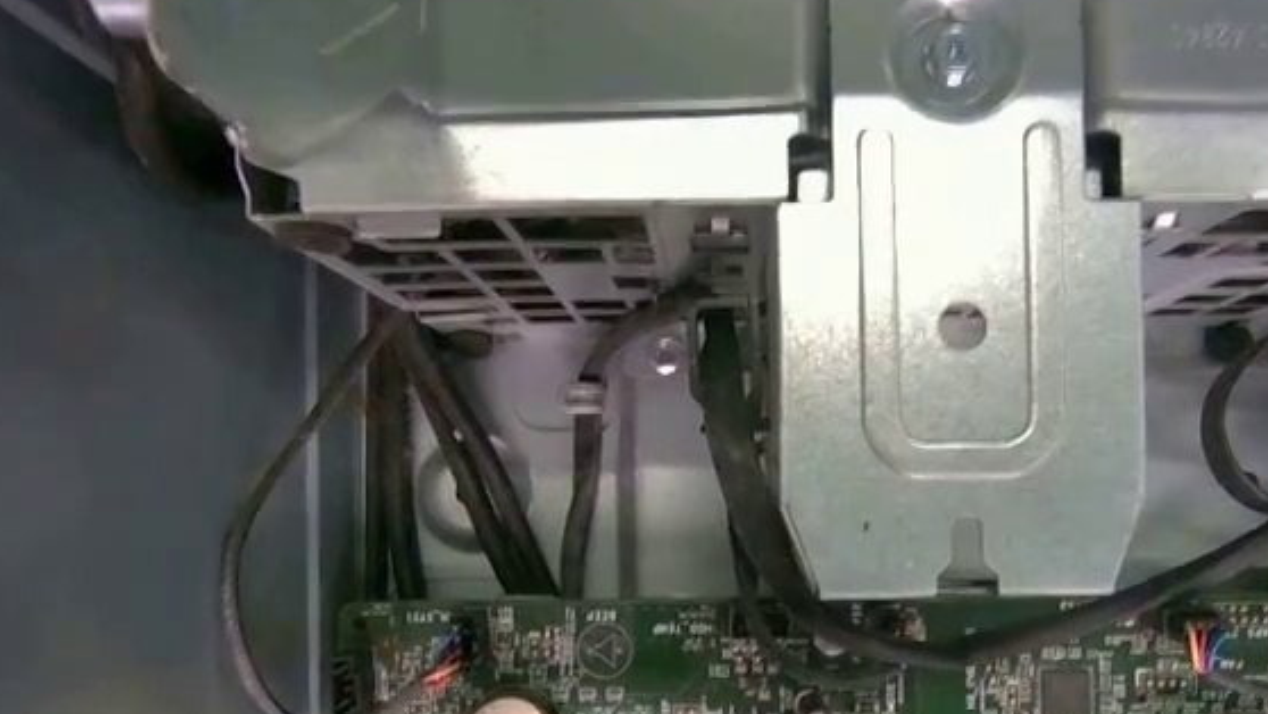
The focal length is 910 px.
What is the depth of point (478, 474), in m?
0.21
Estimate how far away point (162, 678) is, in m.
0.14
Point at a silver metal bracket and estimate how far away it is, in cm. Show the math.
Position in the image: (962, 439)
Edge pixels: (780, 267), (1137, 267)
Apparent size = 1137 - 780 = 357 px
True size ≈ 4.7 cm
Depth = focal length * true size / apparent size = 910 * 4.7 / 357 = 12.0 cm
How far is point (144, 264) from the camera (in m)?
0.14
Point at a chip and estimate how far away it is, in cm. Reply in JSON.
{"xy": [1066, 685], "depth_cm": 19.9}
